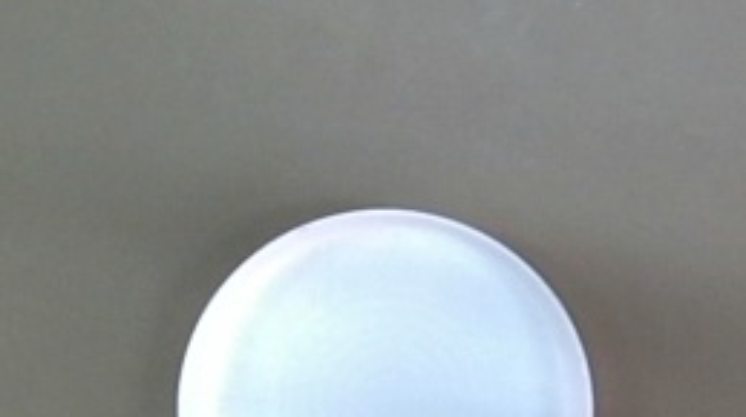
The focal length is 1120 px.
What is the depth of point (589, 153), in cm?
51.0
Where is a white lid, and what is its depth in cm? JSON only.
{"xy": [387, 395], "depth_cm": 51.0}
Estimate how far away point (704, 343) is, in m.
0.52
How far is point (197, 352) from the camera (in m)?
0.50
